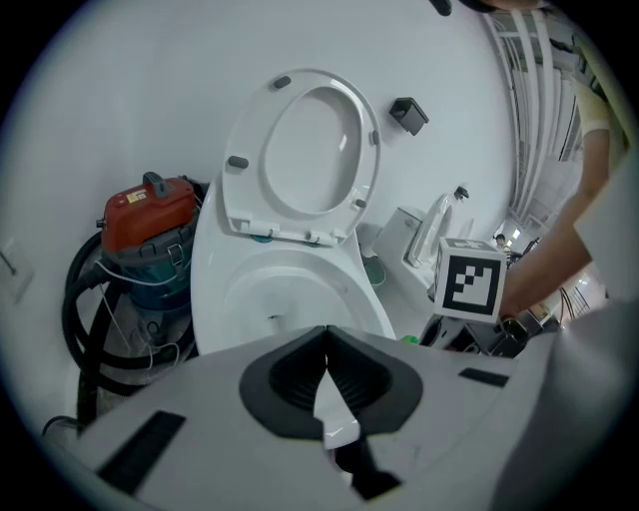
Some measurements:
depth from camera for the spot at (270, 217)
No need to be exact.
The depth of the spot at (270, 217) is 13 inches.

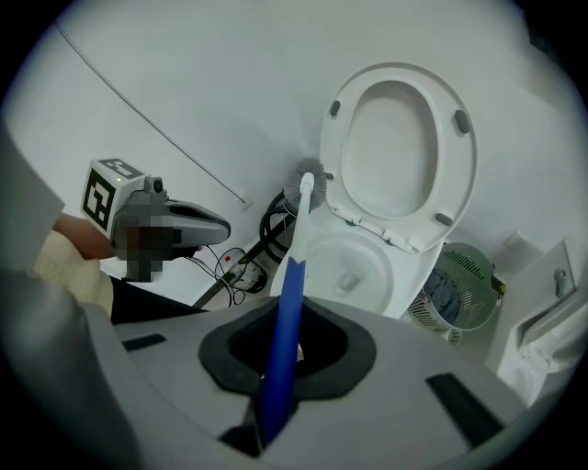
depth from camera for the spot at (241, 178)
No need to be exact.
The depth of the spot at (241, 178) is 29 inches.

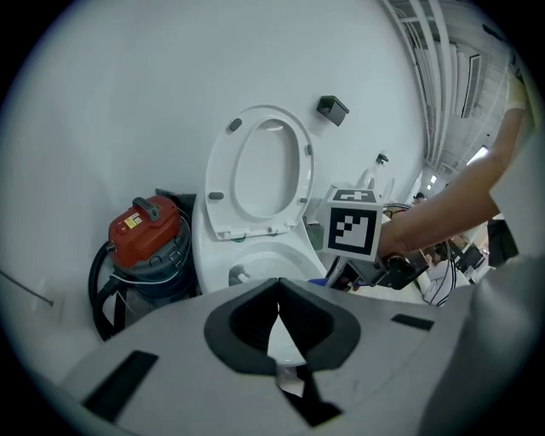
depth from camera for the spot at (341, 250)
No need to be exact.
The depth of the spot at (341, 250) is 6 inches.

